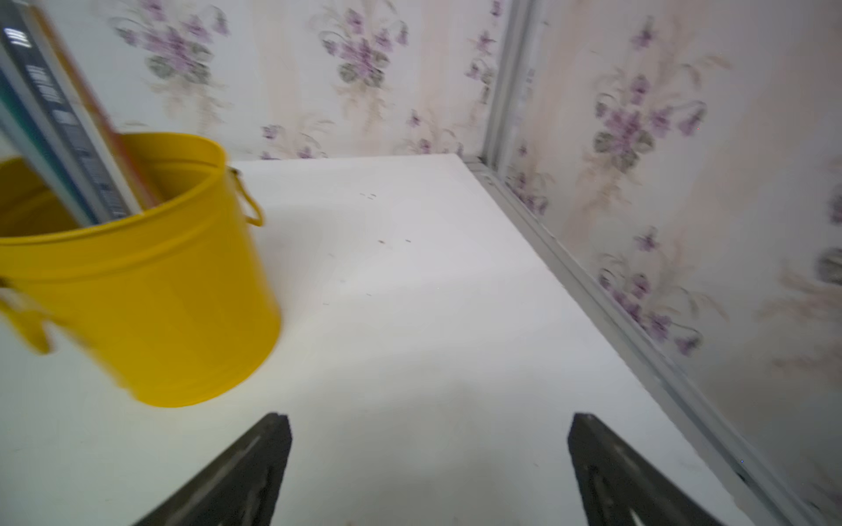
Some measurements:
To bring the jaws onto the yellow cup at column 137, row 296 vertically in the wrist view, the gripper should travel 0.01 metres up.
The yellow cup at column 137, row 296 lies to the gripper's left.
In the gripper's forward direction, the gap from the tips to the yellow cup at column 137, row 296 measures 0.06 metres.
